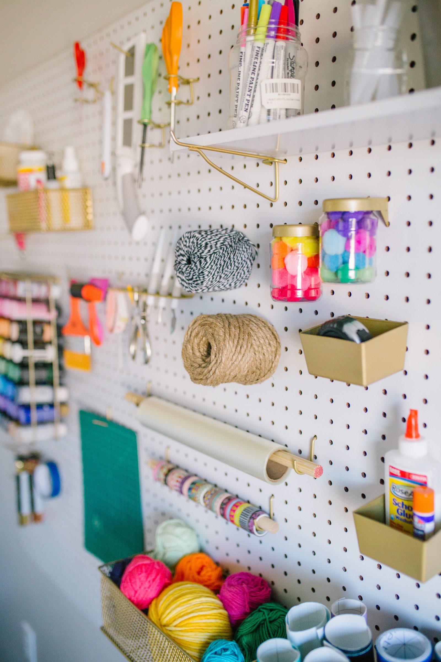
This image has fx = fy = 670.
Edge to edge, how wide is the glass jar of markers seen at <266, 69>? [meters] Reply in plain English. I'd estimate 0.087 metres.
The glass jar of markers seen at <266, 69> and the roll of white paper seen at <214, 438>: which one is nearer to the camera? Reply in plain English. Going with the glass jar of markers.
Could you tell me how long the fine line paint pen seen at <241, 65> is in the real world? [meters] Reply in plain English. It's 0.142 metres long.
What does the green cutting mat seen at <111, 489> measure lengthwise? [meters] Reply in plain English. 0.299 metres or so.
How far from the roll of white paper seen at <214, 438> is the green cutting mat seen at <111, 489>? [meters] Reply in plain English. Estimated: 0.523 metres.
